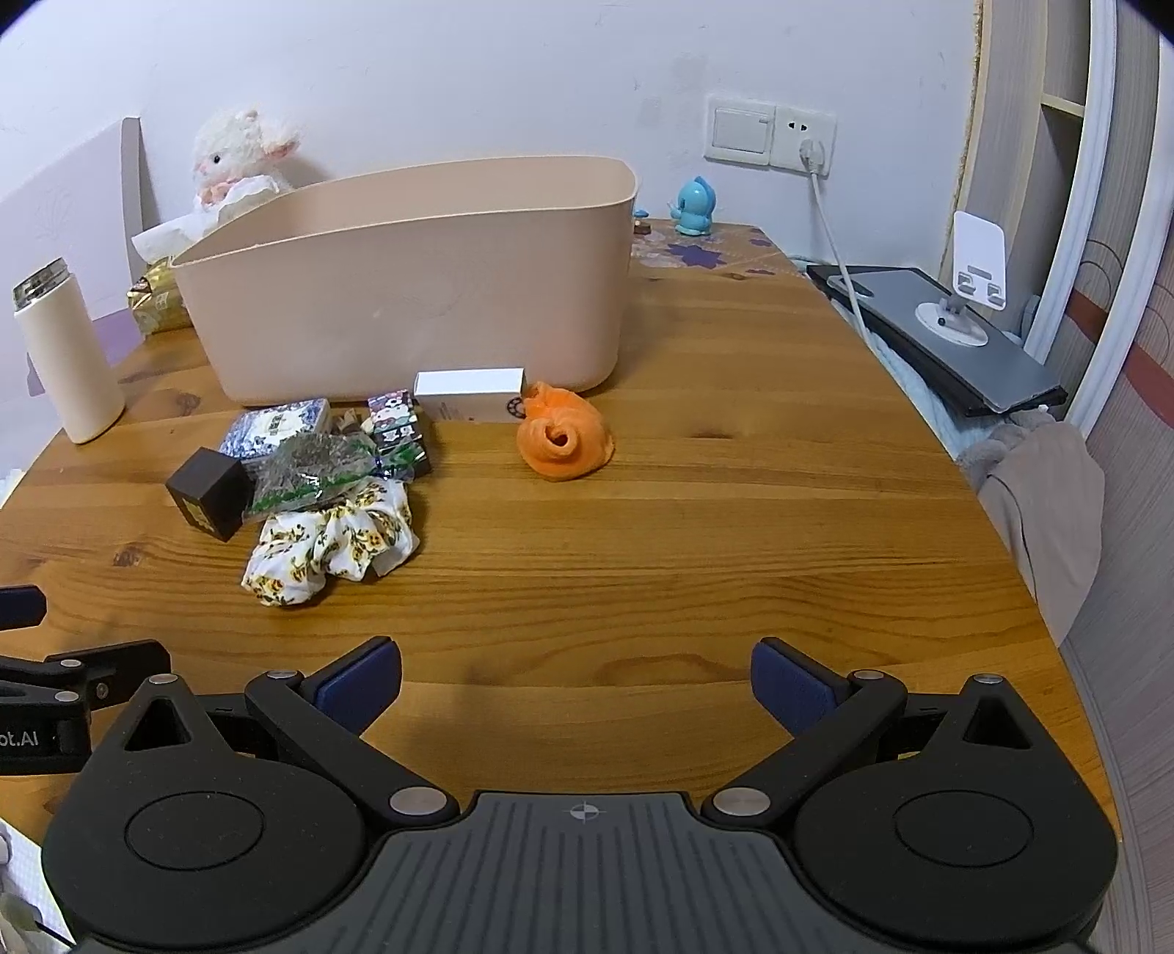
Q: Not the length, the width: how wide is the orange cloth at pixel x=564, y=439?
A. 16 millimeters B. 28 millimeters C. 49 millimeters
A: C. 49 millimeters
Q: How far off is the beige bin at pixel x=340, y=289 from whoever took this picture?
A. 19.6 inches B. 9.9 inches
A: B. 9.9 inches
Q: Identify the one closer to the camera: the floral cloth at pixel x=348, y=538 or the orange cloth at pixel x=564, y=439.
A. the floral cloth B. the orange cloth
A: A. the floral cloth
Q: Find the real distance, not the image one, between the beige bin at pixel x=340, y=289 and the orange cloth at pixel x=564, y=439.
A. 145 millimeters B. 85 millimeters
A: A. 145 millimeters
